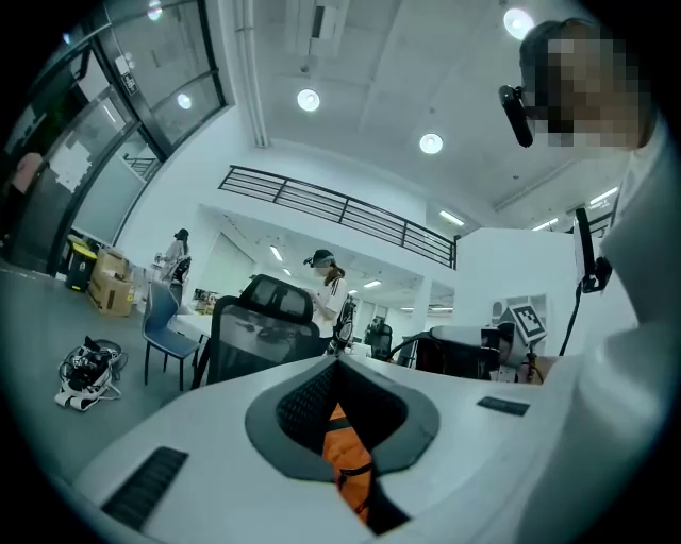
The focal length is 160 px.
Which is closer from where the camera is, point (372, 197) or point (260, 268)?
point (372, 197)

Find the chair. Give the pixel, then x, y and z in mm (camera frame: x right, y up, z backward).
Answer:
[256,320], at (-386, -223, -684)

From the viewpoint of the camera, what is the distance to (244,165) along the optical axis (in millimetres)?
3345

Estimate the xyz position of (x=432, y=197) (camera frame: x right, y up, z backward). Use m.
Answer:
(2.658, 2.181, -4.043)

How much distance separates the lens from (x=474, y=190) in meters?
4.229

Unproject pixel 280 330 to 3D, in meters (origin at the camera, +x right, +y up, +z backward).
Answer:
(-0.293, -0.287, -0.736)

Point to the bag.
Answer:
(346, 452)

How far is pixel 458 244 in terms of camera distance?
3701 millimetres

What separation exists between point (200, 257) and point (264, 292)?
4.244m

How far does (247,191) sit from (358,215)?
8.519ft

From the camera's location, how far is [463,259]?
3.388m

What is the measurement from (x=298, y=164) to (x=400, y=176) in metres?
2.705

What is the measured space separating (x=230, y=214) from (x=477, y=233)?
5610 mm

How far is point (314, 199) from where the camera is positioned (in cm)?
339.4

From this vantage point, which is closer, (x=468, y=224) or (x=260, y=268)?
(x=468, y=224)

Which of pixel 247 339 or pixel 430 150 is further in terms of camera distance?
pixel 430 150

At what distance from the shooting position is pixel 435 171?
4.132 m

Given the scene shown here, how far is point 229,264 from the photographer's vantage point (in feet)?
15.973

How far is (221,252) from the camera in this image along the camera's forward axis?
4.259 meters
